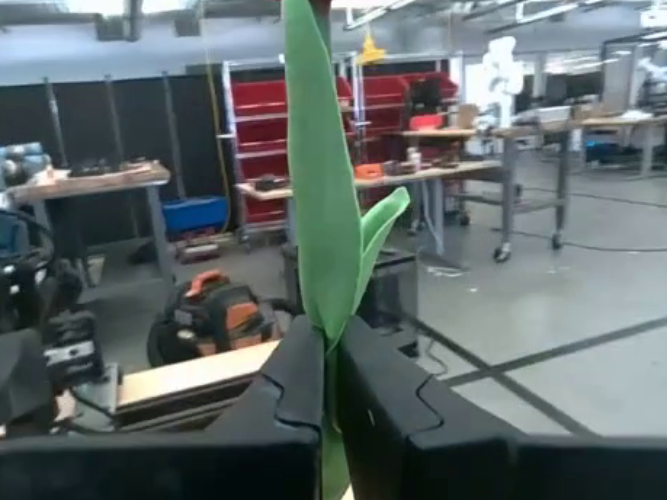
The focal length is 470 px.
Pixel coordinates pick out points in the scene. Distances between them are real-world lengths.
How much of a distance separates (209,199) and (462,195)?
210.7 centimetres

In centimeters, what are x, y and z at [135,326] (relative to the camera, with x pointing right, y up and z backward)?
(-106.0, -40.9, -243.7)

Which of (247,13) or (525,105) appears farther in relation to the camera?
(247,13)

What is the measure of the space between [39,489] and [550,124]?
387.4 cm

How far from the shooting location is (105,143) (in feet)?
13.51

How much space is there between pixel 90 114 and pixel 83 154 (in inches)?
14.63

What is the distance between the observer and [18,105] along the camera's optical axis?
3880 mm

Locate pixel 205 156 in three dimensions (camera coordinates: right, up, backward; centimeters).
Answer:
(-120.7, 88.1, -436.5)

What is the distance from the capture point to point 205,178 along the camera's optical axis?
4380mm

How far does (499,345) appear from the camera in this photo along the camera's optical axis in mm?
2402

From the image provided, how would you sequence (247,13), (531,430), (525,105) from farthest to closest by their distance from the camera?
1. (247,13)
2. (525,105)
3. (531,430)

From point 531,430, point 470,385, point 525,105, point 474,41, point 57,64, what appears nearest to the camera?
point 531,430

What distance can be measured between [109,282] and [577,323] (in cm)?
261.1

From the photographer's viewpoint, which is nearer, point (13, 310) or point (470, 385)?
point (13, 310)

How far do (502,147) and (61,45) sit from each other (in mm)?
3952

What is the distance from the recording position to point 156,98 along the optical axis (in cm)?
420.8

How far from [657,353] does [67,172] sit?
119.44 inches

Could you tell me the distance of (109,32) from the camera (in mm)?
4274

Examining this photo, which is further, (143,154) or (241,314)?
(143,154)

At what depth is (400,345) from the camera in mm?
2315

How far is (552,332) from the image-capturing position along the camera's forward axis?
8.157 ft

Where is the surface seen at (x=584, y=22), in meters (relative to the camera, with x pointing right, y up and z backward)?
(2.492, 2.270, -4.982)

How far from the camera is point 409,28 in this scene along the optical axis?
5036mm
